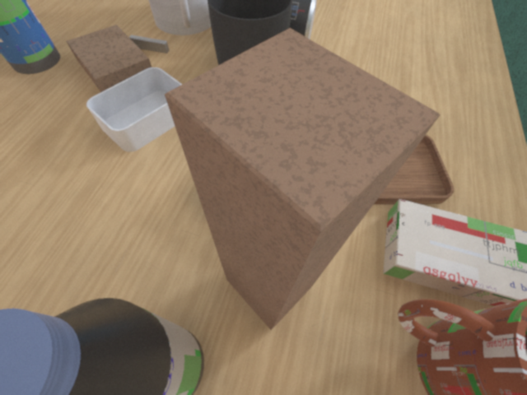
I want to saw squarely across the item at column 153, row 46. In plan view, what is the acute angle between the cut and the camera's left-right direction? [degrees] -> 79°.
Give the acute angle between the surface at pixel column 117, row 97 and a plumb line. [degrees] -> 0°.
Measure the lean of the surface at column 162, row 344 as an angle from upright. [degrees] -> 1°.
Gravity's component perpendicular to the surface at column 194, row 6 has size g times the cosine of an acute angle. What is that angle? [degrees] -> 90°.
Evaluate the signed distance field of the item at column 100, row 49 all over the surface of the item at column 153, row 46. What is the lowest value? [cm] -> 0.5 cm.
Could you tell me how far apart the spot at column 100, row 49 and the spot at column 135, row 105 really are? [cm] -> 9.1 cm.
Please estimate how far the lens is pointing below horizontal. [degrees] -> 59°.
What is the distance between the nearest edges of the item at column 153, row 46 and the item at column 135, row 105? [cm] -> 7.9 cm.
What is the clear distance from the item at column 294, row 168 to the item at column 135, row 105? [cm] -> 17.7 cm.
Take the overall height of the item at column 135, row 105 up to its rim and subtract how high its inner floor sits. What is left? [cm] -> 3.1 cm.
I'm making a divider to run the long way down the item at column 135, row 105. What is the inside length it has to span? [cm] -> 9.0 cm.
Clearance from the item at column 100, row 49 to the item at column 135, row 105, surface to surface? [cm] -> 2.5 cm.
